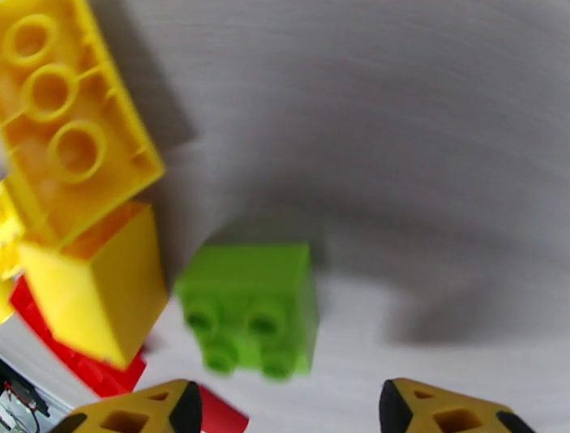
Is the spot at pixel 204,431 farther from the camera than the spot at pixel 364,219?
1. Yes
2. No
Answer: 1
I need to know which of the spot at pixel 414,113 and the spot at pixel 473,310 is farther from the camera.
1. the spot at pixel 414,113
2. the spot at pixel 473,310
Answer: 2
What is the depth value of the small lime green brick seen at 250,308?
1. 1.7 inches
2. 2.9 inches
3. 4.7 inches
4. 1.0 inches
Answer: 2
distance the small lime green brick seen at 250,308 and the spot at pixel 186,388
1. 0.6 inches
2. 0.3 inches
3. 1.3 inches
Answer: 3
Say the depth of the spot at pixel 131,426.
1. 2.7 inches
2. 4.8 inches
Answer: 1
